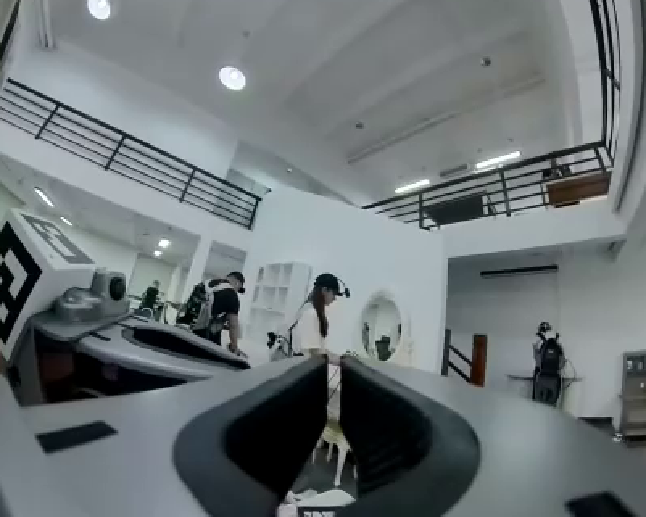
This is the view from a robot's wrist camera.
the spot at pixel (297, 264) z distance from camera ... 2.82 metres
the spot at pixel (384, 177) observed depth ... 6.35 metres
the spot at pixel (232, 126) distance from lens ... 4.36 metres
